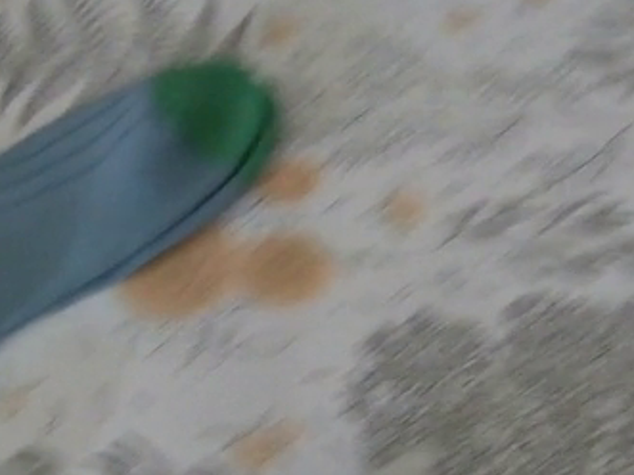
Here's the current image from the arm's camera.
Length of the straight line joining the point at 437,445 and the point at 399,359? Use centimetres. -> Around 3.2 centimetres.
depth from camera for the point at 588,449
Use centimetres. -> Around 24.0 centimetres.
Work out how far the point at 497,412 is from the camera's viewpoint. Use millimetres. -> Around 247 millimetres.
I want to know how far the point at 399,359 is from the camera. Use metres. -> Around 0.258 metres.
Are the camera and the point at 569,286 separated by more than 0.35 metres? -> Nope.
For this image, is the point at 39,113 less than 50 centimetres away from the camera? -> Yep.
